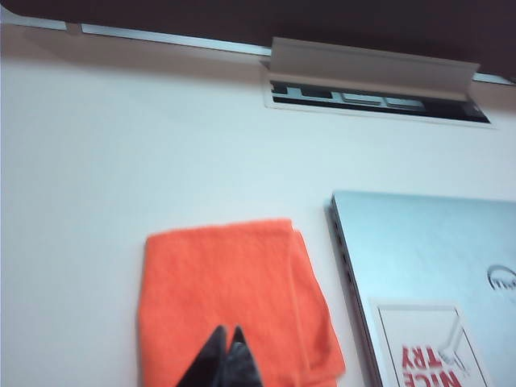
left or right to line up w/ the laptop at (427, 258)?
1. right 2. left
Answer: 1.
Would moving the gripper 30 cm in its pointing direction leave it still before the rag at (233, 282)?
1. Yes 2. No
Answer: 2.
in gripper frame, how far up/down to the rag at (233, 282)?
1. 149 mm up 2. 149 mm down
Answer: 2.
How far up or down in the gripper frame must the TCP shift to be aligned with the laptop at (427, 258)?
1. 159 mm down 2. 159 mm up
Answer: 1.
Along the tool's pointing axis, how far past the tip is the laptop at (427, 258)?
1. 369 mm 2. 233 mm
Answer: 2.
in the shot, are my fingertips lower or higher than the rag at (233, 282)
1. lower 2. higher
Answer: 1.
